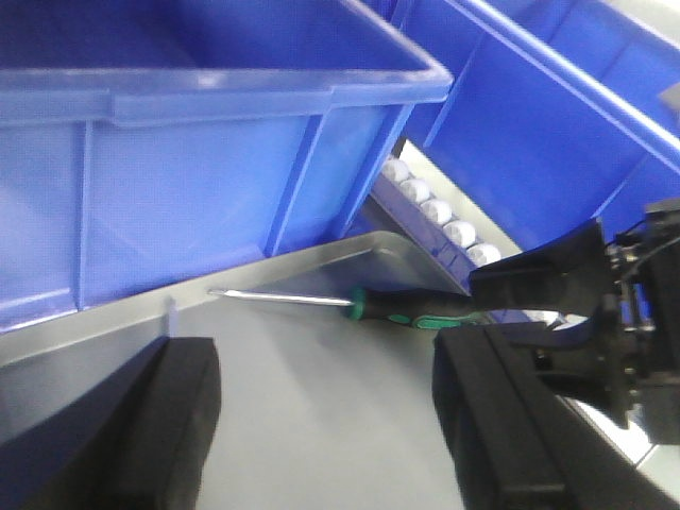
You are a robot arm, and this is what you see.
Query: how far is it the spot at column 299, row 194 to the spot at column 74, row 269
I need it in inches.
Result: Best guess: 6.0 in.
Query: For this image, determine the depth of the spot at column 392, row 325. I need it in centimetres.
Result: Its depth is about 39.4 cm.
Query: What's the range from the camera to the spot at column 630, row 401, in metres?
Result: About 0.255 m from the camera.
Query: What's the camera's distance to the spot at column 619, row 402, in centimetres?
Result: 25.6 cm.
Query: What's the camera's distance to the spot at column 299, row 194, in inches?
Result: I'd estimate 14.9 in.
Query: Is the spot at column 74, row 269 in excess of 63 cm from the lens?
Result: nope
